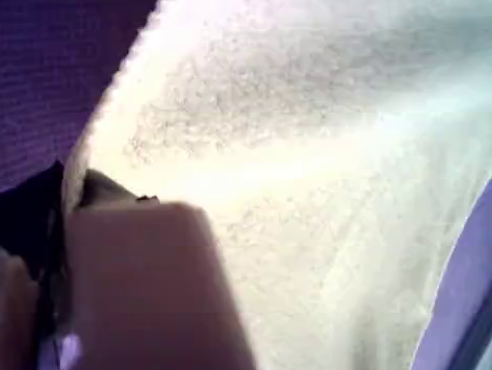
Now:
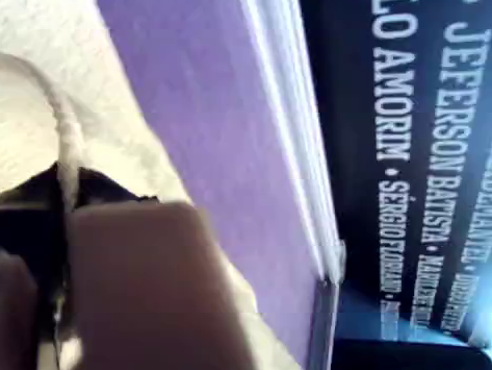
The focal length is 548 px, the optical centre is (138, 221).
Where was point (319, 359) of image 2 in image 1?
out of view
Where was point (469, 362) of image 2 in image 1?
out of view
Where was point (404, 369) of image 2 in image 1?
out of view
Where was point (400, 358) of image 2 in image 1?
out of view
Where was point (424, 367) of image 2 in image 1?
out of view
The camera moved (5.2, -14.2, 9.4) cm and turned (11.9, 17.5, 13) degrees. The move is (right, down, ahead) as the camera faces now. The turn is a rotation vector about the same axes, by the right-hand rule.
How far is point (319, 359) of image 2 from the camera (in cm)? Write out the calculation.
Match in image 1: out of view, so can't triangulate
Estimated depth ≈ 58.1 cm
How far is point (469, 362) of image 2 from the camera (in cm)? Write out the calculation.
Match in image 1: out of view, so can't triangulate
Estimated depth ≈ 94.1 cm
